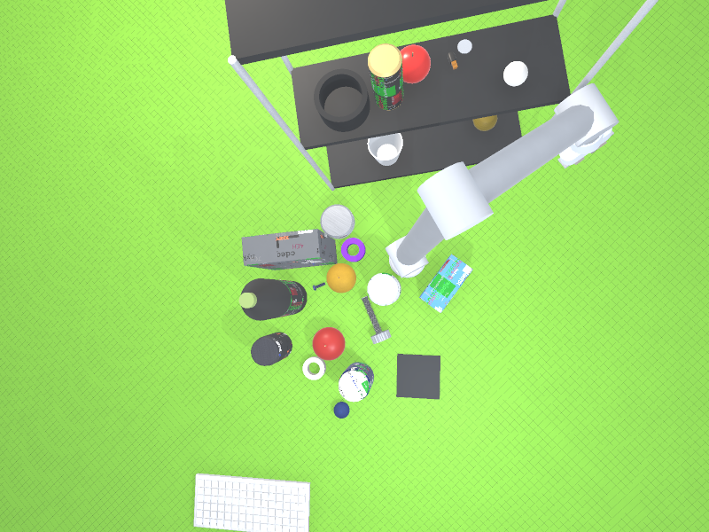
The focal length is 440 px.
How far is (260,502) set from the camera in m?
1.118

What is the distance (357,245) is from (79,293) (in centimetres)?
79.0

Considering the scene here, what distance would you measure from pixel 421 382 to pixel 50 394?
1.014 metres

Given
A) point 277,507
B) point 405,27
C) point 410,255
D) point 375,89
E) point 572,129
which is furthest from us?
point 277,507

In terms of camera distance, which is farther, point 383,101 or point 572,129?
point 383,101

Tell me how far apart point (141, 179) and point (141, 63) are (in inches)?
13.01

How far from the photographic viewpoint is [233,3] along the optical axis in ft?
1.685

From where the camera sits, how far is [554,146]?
64.4cm

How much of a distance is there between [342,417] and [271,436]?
0.668 feet

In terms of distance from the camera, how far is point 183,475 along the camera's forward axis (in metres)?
1.166

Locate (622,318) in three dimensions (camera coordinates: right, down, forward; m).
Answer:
(0.633, 0.124, 1.048)

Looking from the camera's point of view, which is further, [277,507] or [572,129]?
[277,507]

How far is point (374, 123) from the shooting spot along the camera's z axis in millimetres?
811

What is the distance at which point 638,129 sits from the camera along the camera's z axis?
1.067 metres

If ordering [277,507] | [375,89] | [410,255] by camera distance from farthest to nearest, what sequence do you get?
[277,507], [410,255], [375,89]

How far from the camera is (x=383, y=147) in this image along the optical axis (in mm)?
1127

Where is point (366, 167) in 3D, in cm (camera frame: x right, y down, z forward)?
(3.1, -25.2, 113.4)

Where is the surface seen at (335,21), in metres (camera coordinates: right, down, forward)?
(-0.021, -0.273, 0.496)

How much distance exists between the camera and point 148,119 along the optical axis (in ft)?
4.052

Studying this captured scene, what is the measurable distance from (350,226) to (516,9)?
69.0 centimetres

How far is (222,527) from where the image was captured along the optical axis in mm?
1130

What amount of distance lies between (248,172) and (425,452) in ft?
2.785

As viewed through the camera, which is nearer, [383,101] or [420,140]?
[383,101]
